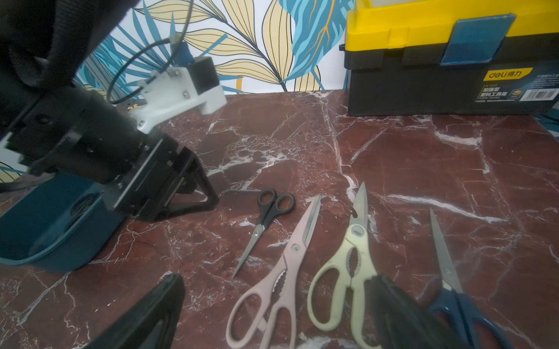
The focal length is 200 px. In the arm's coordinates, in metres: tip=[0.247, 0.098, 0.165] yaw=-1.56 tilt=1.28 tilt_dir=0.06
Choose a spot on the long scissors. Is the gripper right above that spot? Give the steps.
Long scissors: pixel (288, 264)
Where the gripper would land: (299, 343)
Error right in the image ≈ -0.007 m
Error up in the image ≈ 0.070 m
Image right, in the arm's axes = (cos(yaw), sin(yaw)) = (cos(-1.56), sin(-1.56)) = (0.011, -1.000)
Image up, in the arm's axes = (-sin(yaw), cos(yaw)) = (1.000, 0.011)
Move = error right × image right + error up × image up = -0.007 × (0.011, -1.000) + 0.070 × (1.000, 0.011) = (0.070, 0.008) m
Target = tip + move = (0.247, 0.098) + (0.070, 0.008) = (0.317, 0.106) m
Distance to move = √(0.070² + 0.008²) = 0.070 m
Lined up (within 0.02 m)? 0.070 ≥ 0.02, so no
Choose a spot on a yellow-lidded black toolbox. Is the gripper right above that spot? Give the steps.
Yellow-lidded black toolbox: pixel (437, 56)
Where the gripper would land: (299, 343)
Error right in the image ≈ 0.253 m
Error up in the image ≈ 0.313 m
Image right, in the arm's axes = (cos(yaw), sin(yaw)) = (cos(-1.56), sin(-1.56)) = (0.011, -1.000)
Image up, in the arm's axes = (-sin(yaw), cos(yaw)) = (1.000, 0.011)
Move = error right × image right + error up × image up = 0.253 × (0.011, -1.000) + 0.313 × (1.000, 0.011) = (0.316, -0.250) m
Target = tip + move = (0.247, 0.098) + (0.316, -0.250) = (0.563, -0.152) m
Distance to move = √(0.316² + (-0.250)²) = 0.403 m
Lined up (within 0.02 m)? 0.403 ≥ 0.02, so no
